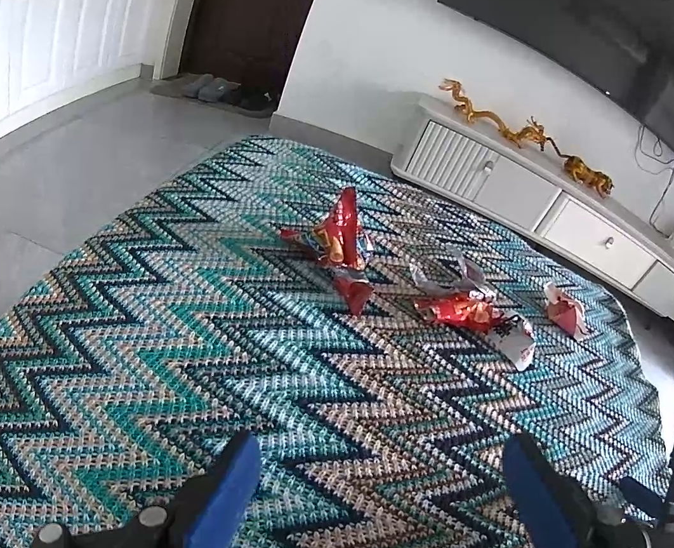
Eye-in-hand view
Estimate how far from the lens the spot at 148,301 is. 0.8 ft.
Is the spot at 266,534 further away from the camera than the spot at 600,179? Nope.
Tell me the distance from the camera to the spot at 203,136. 5.1 ft.
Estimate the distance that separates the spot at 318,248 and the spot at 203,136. 4.9 ft.
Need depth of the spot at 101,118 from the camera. 5.1 ft.
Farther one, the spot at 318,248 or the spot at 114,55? The spot at 114,55.
